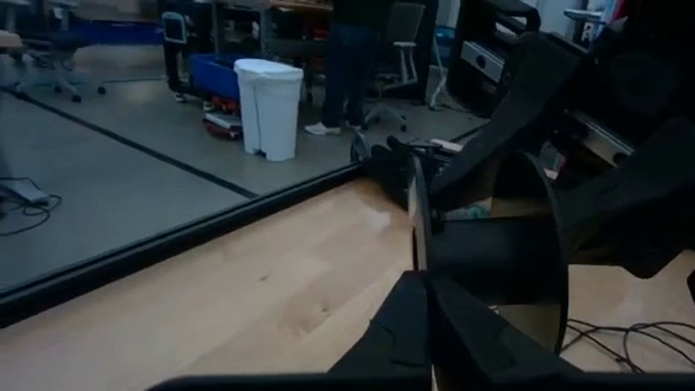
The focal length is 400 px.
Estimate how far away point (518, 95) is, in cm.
15.3
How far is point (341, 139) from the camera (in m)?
3.281
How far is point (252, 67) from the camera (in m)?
2.469
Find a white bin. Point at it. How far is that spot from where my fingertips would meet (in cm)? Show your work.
Where the fingertips would meet: pixel (431, 294), depth ≈ 11.0 cm
White bin: pixel (271, 80), depth ≈ 241.5 cm
Forward = object depth - fingertip depth = 241.5 - 11.0 = 230.5 cm
Right of the fingertips ≈ -76.2 cm
Down from the fingertips ≈ -89.7 cm
Distance = sqrt(forward^2 + right^2 + down^2) = sqrt(230.5^2 + (-76.2)^2 + (-89.7)^2) = 258.8 cm
